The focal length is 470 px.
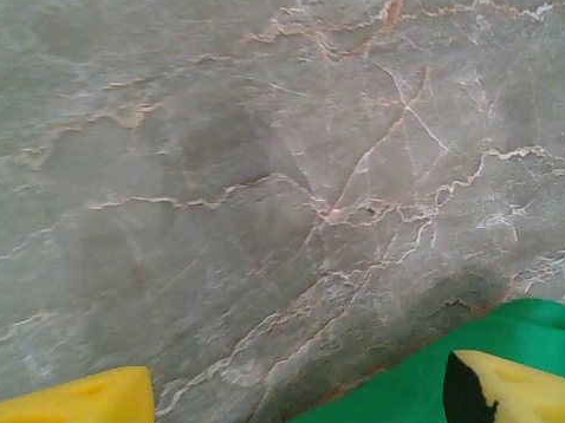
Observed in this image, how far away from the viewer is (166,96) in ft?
0.36

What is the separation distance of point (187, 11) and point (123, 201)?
4.7 cm

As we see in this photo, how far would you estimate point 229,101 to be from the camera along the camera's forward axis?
11.1 cm

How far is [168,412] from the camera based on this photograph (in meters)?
0.12

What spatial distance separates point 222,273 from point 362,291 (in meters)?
0.04

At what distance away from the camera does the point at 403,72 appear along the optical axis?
4.60 inches

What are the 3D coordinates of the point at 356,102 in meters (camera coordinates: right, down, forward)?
(0.019, -0.027, 0.116)

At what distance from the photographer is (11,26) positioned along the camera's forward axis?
10.2 cm

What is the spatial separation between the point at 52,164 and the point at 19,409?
0.06m

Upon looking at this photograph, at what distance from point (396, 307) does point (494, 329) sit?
0.081ft

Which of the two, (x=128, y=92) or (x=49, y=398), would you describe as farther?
(x=128, y=92)

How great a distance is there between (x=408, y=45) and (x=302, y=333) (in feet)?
0.26

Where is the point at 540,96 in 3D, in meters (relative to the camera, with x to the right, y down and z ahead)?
(0.070, -0.031, 0.123)

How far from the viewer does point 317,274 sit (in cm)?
12.1

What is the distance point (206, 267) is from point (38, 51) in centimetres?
6.3

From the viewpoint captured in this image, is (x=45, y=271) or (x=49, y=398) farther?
(x=45, y=271)

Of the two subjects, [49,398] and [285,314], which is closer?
[49,398]

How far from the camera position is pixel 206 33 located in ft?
0.36

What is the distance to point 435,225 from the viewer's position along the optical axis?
4.87 inches

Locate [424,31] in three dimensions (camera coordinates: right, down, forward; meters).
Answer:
(0.036, -0.046, 0.116)

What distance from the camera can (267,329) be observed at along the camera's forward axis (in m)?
0.12
